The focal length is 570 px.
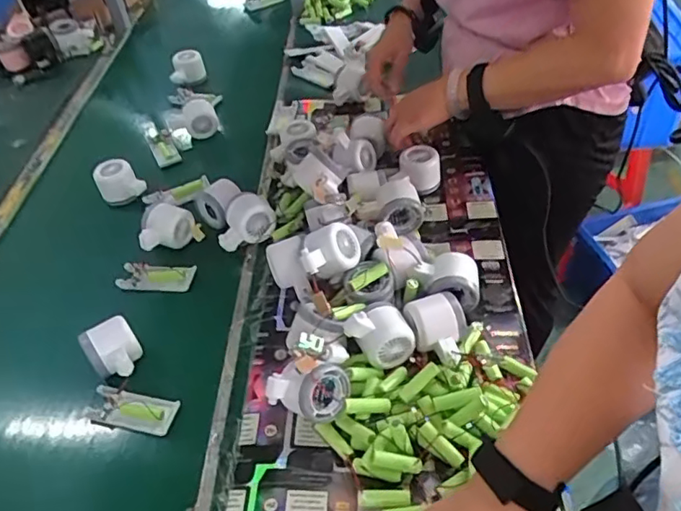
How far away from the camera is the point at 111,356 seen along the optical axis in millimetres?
638

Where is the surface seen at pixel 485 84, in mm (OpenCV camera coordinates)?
(188, -222, 735)

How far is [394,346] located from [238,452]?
0.630 feet

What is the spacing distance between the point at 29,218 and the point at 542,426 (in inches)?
32.83

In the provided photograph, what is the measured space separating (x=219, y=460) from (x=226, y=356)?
129mm

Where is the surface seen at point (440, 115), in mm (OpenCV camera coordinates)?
(142, -198, 804)

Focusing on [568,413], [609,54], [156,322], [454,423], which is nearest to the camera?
[568,413]

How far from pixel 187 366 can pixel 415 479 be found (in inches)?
11.72

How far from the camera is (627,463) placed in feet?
1.651

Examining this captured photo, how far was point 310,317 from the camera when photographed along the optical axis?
609mm

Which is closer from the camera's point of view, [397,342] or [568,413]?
[568,413]

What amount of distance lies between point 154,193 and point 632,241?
115.8cm

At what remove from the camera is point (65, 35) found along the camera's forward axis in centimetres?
120.0

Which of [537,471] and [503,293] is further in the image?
[503,293]

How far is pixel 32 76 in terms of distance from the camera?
1.167 m

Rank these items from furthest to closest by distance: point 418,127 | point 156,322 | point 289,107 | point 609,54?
point 289,107 > point 418,127 > point 156,322 > point 609,54

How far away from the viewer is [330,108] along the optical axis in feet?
3.290

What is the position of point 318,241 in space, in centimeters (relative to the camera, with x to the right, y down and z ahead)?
(-2.6, -1.6, 66.1)

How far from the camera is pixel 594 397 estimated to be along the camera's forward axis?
38.6 centimetres

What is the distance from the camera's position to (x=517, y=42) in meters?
0.749

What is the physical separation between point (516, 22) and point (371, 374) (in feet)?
1.579

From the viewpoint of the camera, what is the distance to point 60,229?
0.930 m

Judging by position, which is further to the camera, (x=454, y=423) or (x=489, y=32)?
(x=489, y=32)
